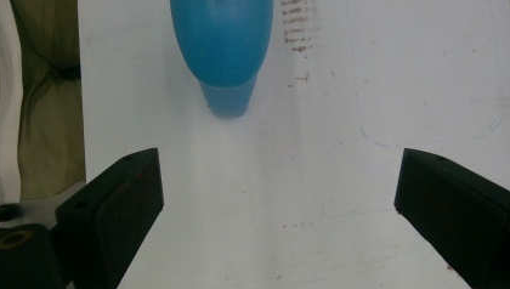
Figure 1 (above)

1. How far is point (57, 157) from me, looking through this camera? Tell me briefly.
Roughly 0.342 meters from the viewpoint.
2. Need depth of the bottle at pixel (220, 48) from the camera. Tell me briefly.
About 0.128 meters from the camera.
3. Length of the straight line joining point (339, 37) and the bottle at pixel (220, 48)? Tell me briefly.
I get 0.221 meters.
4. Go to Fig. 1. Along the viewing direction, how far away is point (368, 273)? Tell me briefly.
I'd say 0.292 meters.
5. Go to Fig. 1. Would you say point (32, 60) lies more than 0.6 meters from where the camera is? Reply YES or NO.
NO
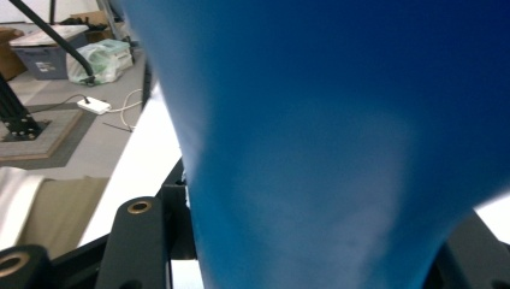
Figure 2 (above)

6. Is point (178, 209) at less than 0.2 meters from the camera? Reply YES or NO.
YES
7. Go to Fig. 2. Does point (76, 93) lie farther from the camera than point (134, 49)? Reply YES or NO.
NO
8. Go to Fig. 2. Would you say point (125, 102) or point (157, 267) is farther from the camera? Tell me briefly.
Point (125, 102) is farther.
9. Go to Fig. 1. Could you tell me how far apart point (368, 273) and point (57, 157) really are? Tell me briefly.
About 0.408 meters apart.
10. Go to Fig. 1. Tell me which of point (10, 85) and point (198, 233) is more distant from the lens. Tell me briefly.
Point (10, 85), by depth.
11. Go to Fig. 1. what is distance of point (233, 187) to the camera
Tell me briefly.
The depth is 0.285 meters.
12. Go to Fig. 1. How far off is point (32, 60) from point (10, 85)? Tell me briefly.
Around 0.059 meters.
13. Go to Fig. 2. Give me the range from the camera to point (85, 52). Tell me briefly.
Roughly 1.918 meters from the viewpoint.
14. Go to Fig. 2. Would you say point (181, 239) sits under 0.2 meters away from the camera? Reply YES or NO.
YES
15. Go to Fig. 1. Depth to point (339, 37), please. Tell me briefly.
The depth is 0.302 meters.
